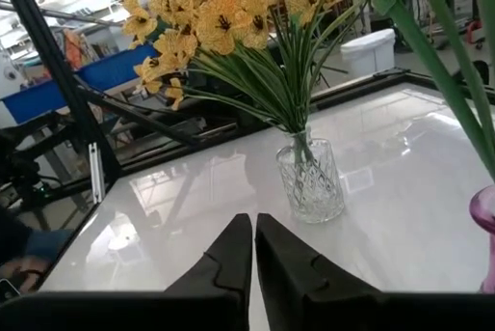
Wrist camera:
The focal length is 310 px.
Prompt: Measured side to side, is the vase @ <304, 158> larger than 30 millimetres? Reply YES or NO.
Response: YES

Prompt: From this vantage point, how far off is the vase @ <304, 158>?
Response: ~342 millimetres

